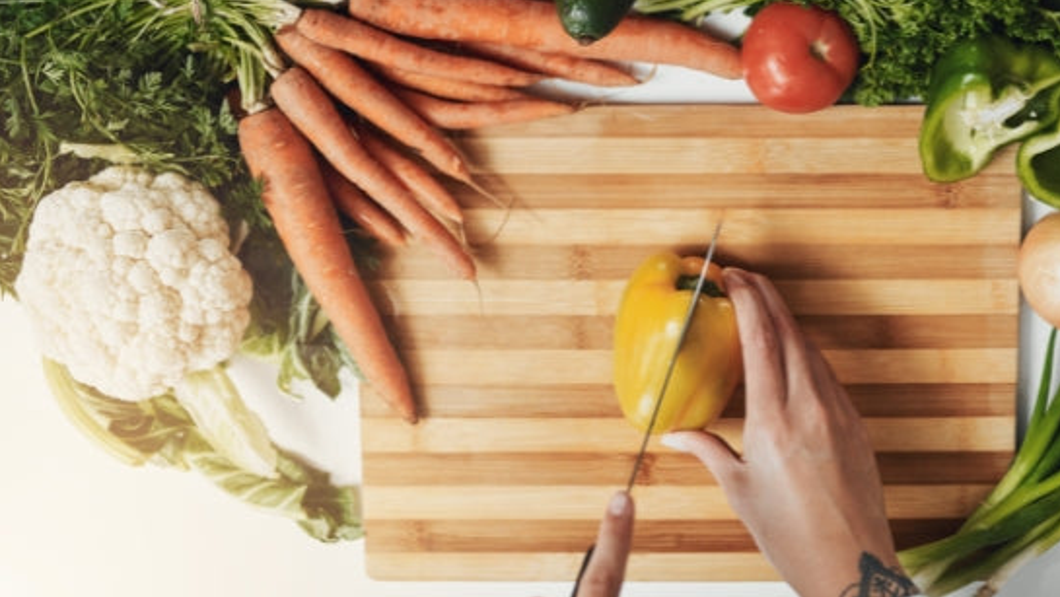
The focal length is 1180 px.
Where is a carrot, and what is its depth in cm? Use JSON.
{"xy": [526, 24], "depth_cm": 62.6}
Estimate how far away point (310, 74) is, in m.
0.632
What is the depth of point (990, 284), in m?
0.656
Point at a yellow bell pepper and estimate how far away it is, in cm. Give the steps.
Position in the image: (662, 339)
Edge pixels: (673, 253), (675, 428)
Span in the image = √((675 - 673)² + (428 - 253)²) = 175 px
True span ≈ 9.3 cm
Distance = focal length · true span / span in the image = 1180 · 9.3 / 175 = 62.7 cm
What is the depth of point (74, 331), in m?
0.617
